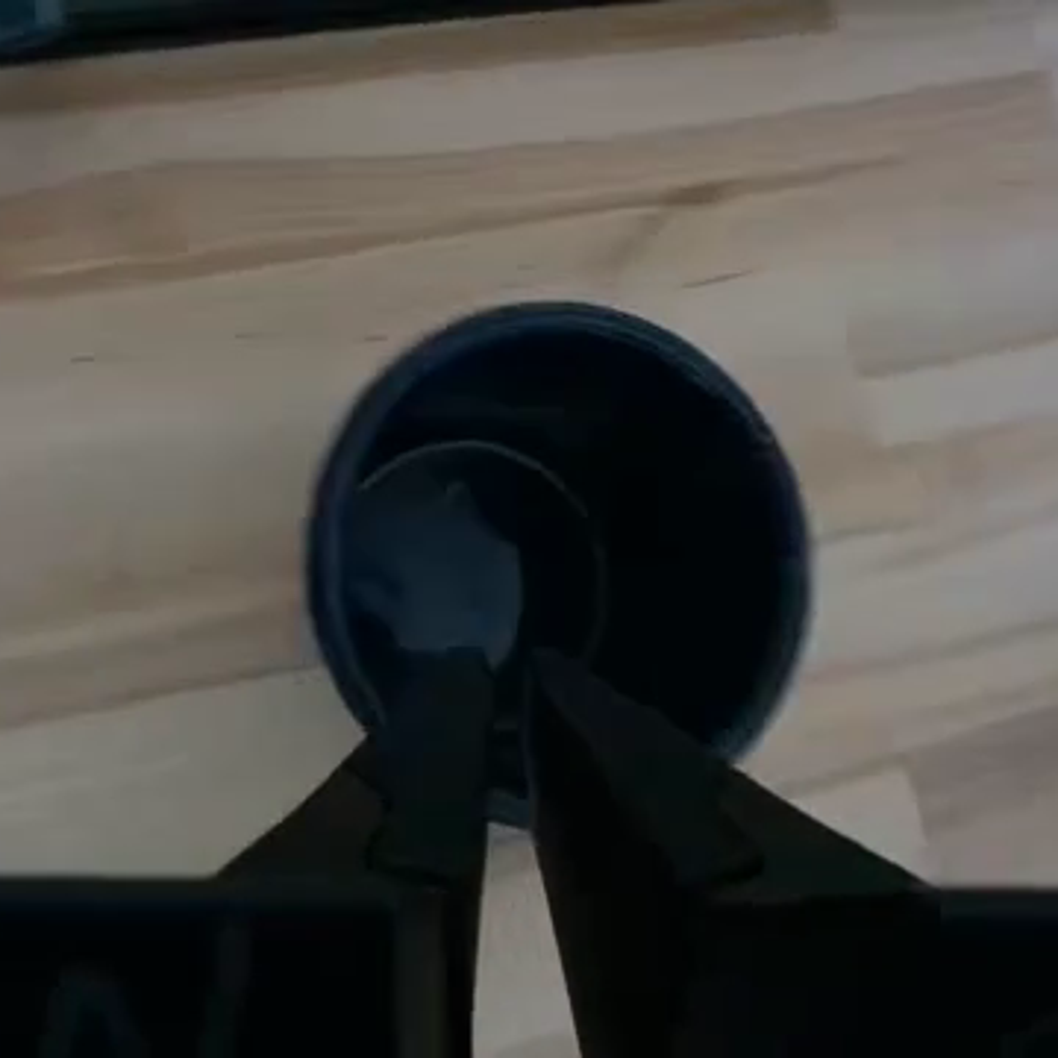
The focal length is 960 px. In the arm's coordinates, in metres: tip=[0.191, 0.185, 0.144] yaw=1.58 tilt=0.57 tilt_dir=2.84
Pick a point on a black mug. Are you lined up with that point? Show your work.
Black mug: at (556, 530)
Going straight down, the gripper lands at: (359, 715)
Offset right in the image ≈ 0.054 m
Offset up in the image ≈ 0.052 m
Image right, in the arm's axes = (cos(yaw), sin(yaw)) = (cos(1.58), sin(1.58)) = (-0.009, 1.000)
Image up, in the arm's axes = (-sin(yaw), cos(yaw)) = (-1.000, -0.009)
Move = offset right * image right + offset up * image up = 0.054 * (-0.009, 1.000) + 0.052 * (-1.000, -0.009) = (-0.052, 0.054) m
Target = tip + move = (0.191, 0.185) + (-0.052, 0.054) = (0.139, 0.239) m
Distance to move = sqrt((-0.052)^2 + 0.054^2) = 0.075 m
Lined up (within 0.02 m)? 0.075 >= 0.02, so no
